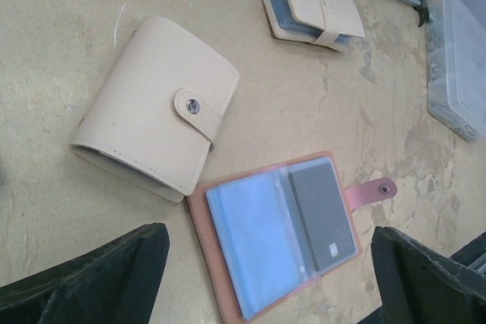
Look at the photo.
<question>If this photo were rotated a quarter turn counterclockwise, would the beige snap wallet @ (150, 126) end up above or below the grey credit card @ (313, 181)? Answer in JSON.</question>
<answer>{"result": "below"}</answer>
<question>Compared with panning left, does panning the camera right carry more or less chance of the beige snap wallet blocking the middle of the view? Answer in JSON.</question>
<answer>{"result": "less"}</answer>
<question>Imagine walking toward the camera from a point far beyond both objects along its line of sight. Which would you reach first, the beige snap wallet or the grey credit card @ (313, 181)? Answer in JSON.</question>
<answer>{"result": "the grey credit card"}</answer>
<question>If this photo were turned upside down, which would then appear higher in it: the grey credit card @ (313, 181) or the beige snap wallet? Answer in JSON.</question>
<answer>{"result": "the grey credit card"}</answer>
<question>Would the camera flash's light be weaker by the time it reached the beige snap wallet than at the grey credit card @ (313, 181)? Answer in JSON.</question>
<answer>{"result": "no"}</answer>
